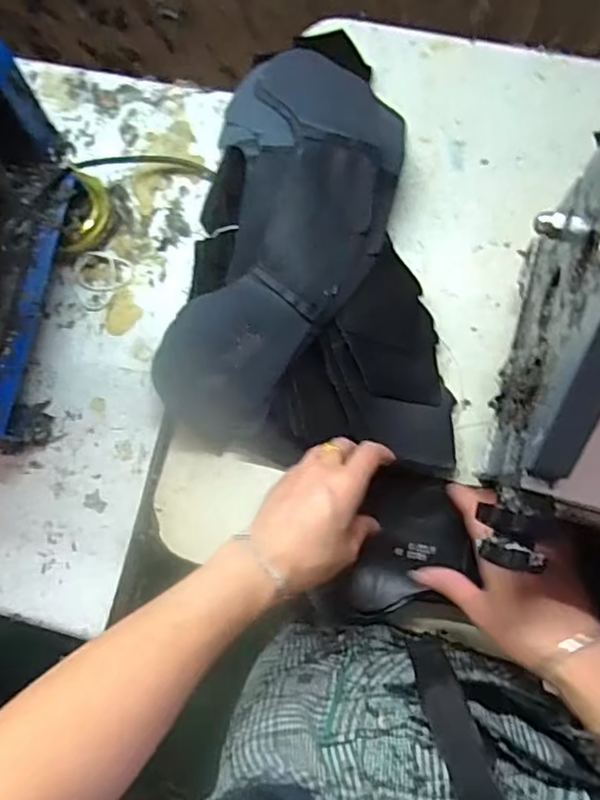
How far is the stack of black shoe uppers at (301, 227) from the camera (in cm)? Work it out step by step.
Endpoints: (301, 38), (301, 451)
Real span ≈ 35.7 cm
Span in pixels = 451 − 38 = 413 px
Focal length ≈ 610 px
Depth = focal length × real span ÷ span in pixels = 610 × 35.7 ÷ 413 = 52.7 cm
